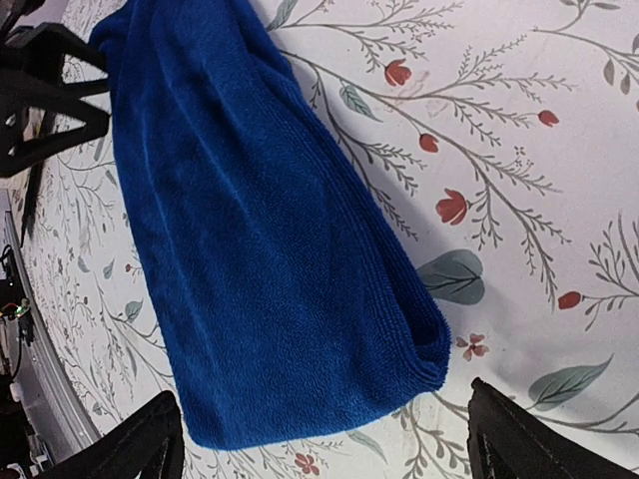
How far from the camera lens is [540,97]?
3.67 inches

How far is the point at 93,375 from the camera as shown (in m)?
0.266

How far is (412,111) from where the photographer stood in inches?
4.59

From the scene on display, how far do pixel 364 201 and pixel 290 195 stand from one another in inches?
1.34

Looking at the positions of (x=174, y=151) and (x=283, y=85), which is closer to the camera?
(x=283, y=85)

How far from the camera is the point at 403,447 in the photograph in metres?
0.120

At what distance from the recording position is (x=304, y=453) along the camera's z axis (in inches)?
5.67

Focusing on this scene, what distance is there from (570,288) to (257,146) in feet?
0.442

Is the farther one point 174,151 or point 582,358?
point 174,151

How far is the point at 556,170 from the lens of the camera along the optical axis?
3.65 inches

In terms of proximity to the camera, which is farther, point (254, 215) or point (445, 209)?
point (254, 215)

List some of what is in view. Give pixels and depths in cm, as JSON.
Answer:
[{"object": "towel", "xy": [261, 250], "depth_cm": 14.8}]

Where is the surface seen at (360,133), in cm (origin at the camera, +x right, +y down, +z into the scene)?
(1.5, -4.0, 12.7)

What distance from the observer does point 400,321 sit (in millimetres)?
113

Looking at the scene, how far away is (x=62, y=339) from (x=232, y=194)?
0.340 meters

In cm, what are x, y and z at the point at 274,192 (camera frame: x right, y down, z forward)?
(-2.0, -1.9, 14.1)

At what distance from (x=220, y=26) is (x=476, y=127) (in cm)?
13.4

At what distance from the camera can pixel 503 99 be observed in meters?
0.100
